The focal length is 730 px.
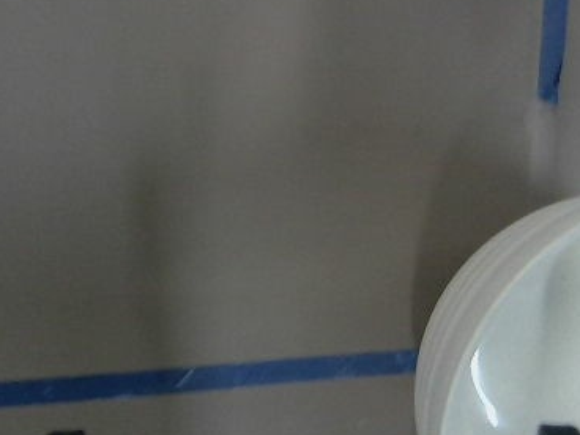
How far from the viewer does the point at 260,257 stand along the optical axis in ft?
0.922

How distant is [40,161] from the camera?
0.254 m

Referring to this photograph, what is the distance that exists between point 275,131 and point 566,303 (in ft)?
0.464

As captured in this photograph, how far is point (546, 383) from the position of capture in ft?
1.030

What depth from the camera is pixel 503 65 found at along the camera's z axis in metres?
0.284

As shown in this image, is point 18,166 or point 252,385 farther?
point 252,385

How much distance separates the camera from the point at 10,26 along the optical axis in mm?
242

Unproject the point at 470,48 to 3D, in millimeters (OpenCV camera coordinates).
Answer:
(69, -65, 280)

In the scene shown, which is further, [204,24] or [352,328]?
[352,328]

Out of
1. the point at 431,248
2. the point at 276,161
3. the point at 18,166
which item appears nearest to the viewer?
the point at 18,166

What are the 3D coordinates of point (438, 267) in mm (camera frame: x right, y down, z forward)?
(60, 20, 298)

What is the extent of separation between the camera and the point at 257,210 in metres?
0.276

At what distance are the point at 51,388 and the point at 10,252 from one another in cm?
5.5

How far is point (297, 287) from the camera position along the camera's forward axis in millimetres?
287

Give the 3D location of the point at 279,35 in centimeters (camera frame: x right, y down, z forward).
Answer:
(-0.4, -6.6, 26.3)

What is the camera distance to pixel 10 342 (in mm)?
268

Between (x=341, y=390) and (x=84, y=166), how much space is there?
0.136 meters

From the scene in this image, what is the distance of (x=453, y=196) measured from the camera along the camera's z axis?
0.960ft

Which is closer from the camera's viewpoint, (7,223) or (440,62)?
(7,223)

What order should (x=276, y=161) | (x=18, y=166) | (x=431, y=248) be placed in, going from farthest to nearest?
(x=431, y=248) → (x=276, y=161) → (x=18, y=166)

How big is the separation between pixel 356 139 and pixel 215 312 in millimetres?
86

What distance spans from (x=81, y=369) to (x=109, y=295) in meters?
0.031
